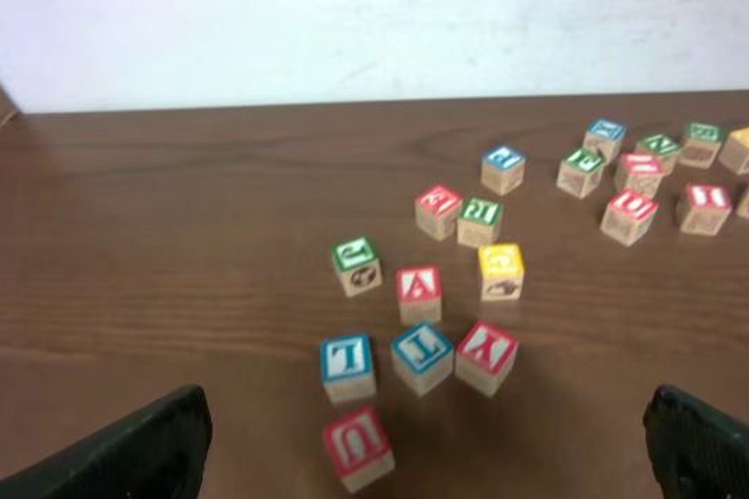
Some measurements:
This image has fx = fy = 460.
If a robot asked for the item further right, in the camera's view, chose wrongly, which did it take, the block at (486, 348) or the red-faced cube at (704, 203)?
the block
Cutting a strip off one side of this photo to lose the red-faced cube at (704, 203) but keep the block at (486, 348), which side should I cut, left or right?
right
